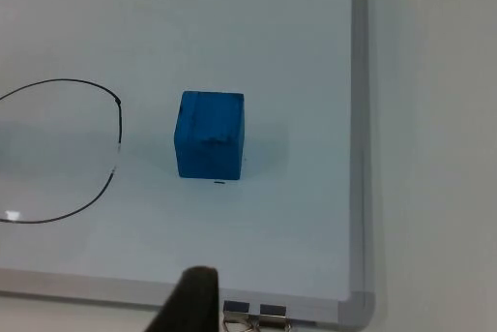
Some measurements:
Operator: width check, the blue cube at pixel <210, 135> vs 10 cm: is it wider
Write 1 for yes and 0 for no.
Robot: 0
